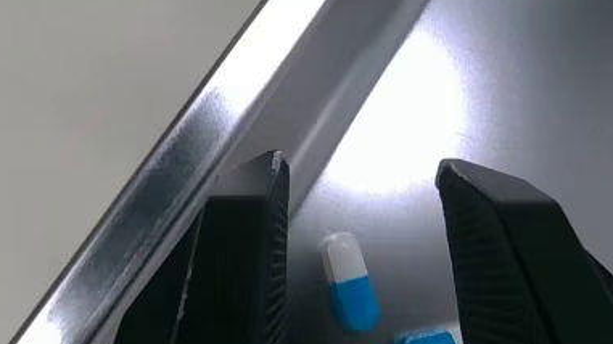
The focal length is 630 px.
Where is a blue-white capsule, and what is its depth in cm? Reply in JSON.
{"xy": [354, 301], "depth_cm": 13.4}
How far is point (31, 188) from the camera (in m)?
0.132
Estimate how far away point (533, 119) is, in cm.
15.5
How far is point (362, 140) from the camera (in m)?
0.145
